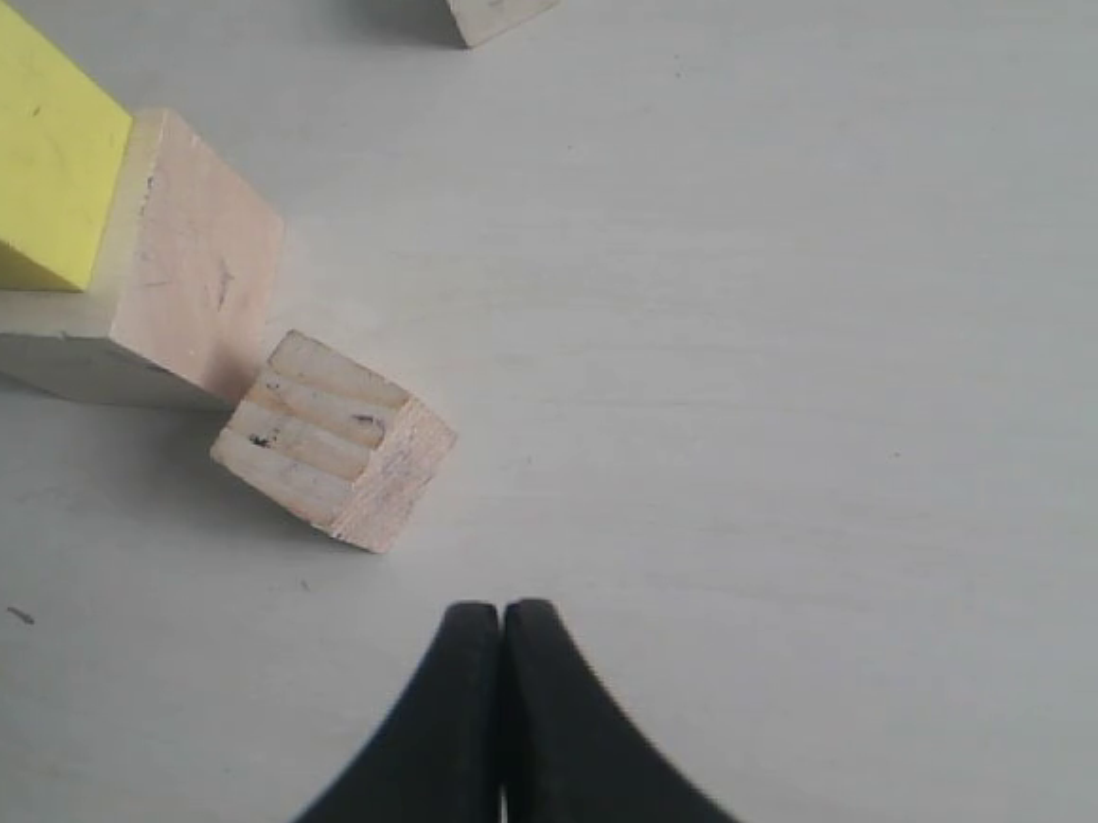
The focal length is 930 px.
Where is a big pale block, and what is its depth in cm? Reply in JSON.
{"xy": [173, 260], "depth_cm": 30.6}
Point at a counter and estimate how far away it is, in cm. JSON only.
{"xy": [796, 375], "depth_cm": 30.2}
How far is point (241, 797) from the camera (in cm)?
31.4
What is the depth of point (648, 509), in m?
0.303
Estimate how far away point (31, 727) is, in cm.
34.4
